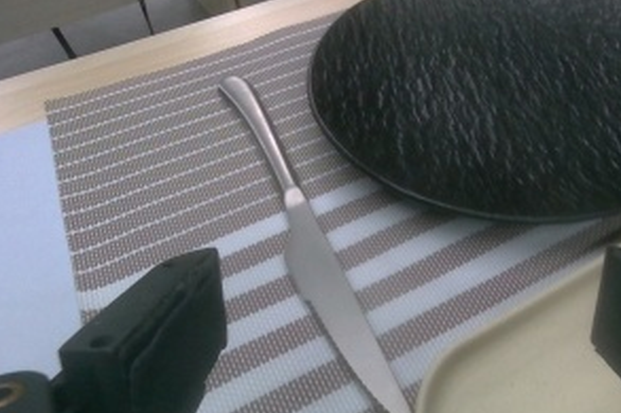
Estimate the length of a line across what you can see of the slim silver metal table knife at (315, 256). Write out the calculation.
Physical size ≈ 2.1 cm
Edges: (288, 270), (332, 248)
Size in the image = √((332 − 288)² + (270 − 248)²) = 49 px
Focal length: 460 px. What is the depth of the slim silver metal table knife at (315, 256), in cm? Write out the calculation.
Distance = focal length × physical size / size in the image = 460 × 2.1 / 49 = 19.7 cm
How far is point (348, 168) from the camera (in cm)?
23.7
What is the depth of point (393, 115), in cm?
24.1
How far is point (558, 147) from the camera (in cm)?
22.5
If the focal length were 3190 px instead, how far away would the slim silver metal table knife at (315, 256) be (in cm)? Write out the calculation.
Distance = focal length × physical size / size in the image = 3190 × 2.1 / 49 = 136.7 cm
